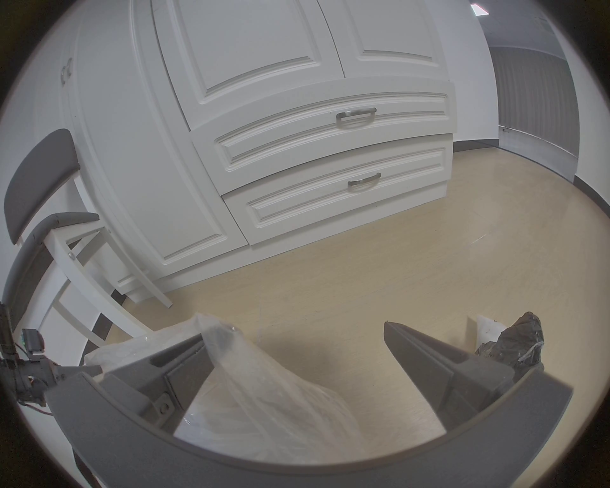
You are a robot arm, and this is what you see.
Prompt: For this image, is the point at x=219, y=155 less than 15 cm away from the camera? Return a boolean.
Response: False

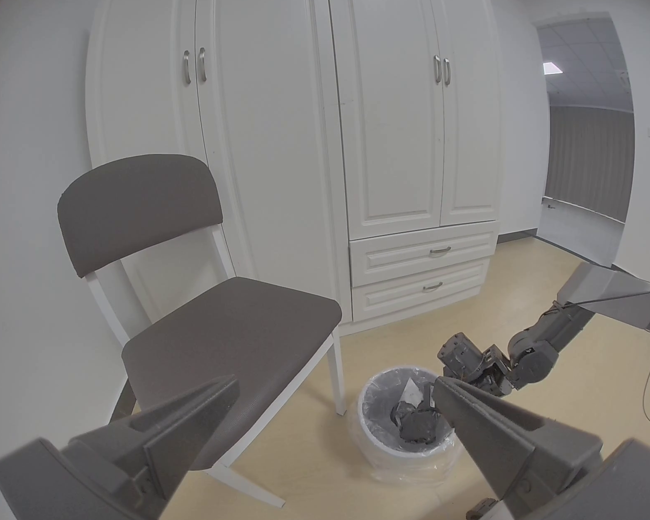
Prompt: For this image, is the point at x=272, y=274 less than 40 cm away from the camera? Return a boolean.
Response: False

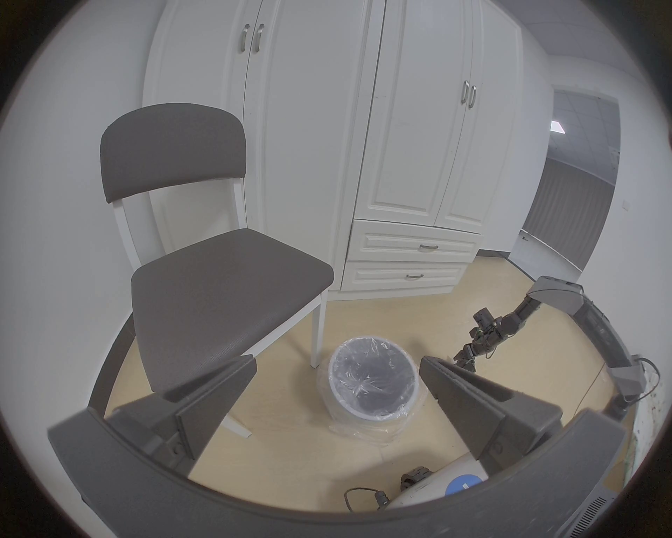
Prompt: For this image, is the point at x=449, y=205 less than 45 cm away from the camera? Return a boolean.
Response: False

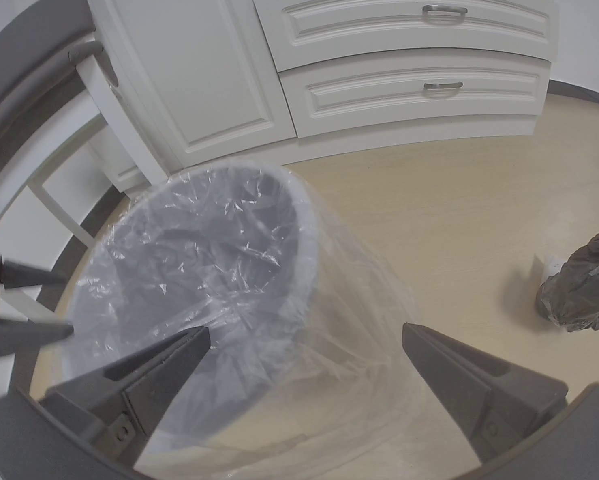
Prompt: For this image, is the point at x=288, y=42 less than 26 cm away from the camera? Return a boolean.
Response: False

